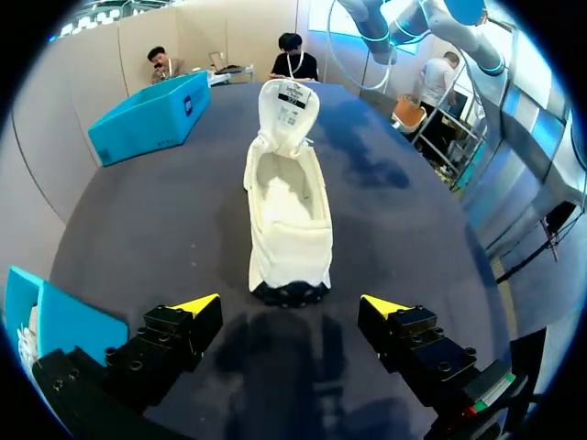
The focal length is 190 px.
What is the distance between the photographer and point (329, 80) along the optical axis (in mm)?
1694

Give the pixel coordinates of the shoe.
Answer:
(289, 201)

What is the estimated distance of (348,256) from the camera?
0.245 m

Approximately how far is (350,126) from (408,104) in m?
1.470

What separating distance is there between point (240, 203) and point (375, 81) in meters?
2.274

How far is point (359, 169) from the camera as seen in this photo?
0.360 m

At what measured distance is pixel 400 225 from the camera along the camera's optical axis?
28.1cm

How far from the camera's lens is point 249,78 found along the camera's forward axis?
65.93 inches

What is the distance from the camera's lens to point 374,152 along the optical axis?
0.408 m

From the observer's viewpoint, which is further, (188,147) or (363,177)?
(188,147)

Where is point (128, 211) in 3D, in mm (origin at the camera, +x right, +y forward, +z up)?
(-303, 267, 25)

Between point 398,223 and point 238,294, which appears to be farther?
point 398,223

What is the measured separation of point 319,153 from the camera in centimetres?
38.3

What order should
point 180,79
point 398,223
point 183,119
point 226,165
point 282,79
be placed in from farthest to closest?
point 180,79 > point 183,119 > point 226,165 > point 398,223 > point 282,79

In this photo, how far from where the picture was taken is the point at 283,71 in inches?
56.58

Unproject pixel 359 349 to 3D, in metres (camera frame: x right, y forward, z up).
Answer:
(0.076, 0.174, -0.139)

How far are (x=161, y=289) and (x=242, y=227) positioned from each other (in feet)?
0.463

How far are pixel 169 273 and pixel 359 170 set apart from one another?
371mm
